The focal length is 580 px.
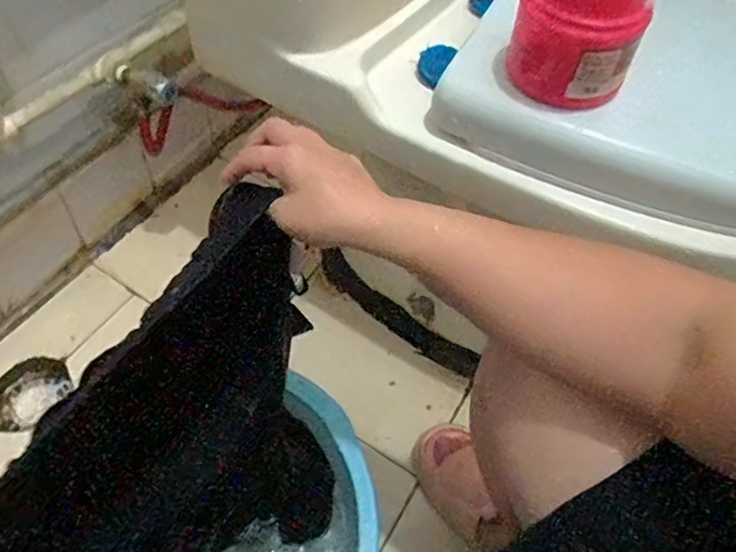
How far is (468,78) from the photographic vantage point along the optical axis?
0.52 m

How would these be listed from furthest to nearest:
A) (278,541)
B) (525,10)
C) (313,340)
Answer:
(313,340) → (278,541) → (525,10)

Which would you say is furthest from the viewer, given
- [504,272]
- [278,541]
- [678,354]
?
[278,541]

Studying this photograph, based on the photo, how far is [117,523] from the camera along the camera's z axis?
60.6 centimetres

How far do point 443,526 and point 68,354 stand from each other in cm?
57.1

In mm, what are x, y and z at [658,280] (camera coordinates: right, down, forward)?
(169, 2, 339)

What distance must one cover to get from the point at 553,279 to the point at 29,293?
789 mm

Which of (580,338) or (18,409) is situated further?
(18,409)

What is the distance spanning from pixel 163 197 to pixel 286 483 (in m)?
0.58

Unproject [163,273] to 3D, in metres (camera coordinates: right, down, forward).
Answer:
(-0.325, -0.005, 0.917)

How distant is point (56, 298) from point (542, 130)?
0.76m

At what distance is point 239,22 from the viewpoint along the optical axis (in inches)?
22.58

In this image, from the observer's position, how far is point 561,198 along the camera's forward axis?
0.51 meters

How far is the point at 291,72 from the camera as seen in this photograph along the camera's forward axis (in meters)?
0.58

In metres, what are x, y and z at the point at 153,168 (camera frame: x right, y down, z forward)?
(-0.366, -0.183, 0.973)

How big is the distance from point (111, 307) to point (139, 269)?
0.07m

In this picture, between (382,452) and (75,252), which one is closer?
(382,452)

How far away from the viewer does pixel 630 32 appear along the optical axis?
0.42 m

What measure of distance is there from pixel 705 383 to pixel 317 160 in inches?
10.75

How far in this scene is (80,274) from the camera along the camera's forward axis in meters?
0.91

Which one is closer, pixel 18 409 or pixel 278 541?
pixel 278 541

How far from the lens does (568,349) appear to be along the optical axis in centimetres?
35.1

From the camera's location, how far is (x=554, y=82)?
0.49 metres
